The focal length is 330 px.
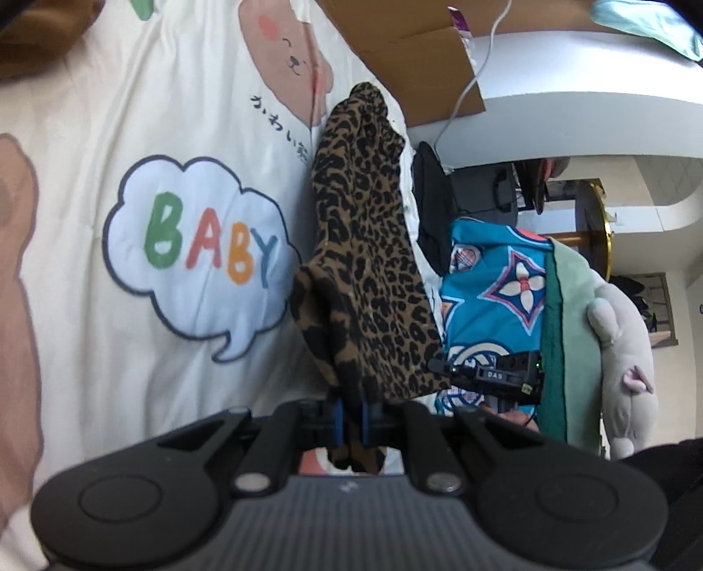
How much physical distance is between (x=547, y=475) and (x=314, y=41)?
493 mm

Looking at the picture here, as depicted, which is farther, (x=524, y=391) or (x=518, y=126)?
(x=518, y=126)

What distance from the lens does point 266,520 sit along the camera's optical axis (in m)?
0.048

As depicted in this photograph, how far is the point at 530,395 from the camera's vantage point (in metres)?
0.424

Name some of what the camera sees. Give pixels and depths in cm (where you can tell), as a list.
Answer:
- leopard-print garment (364, 272)
- printed bedspread (132, 352): 15.0 cm

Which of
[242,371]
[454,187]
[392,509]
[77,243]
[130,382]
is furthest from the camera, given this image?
[454,187]

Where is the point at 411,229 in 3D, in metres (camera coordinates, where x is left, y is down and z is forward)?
(-0.120, -0.155, 0.603)

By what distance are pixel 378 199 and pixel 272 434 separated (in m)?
0.371

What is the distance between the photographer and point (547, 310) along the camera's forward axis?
0.685 metres

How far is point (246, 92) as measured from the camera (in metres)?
0.236

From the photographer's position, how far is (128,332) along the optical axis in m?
0.149

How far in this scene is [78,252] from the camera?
12.1 centimetres

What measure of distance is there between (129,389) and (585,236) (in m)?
1.760

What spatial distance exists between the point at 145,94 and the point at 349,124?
0.735ft

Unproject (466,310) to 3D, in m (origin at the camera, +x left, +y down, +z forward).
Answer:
(-0.304, 0.001, 0.803)

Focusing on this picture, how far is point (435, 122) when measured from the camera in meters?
0.671

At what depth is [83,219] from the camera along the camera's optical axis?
122mm

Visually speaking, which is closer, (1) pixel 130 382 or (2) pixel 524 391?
(1) pixel 130 382
